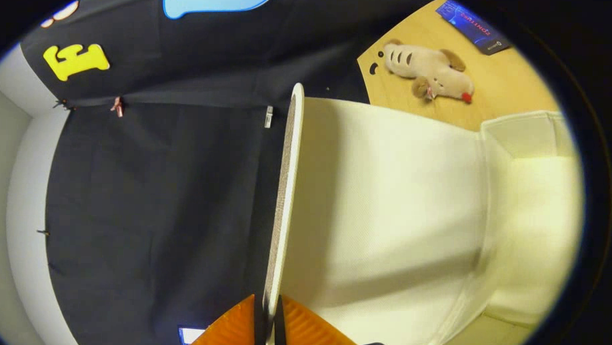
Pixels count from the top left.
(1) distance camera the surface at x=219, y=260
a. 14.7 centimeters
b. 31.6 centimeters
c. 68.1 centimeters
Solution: c
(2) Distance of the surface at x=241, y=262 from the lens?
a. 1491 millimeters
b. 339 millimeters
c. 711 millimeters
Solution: c
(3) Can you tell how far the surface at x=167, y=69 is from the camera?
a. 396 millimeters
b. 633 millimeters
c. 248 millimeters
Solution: b
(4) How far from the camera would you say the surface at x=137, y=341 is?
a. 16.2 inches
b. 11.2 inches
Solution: a
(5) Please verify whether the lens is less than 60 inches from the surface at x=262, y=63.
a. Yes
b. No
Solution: a
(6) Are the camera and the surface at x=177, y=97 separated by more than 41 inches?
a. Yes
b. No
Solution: b
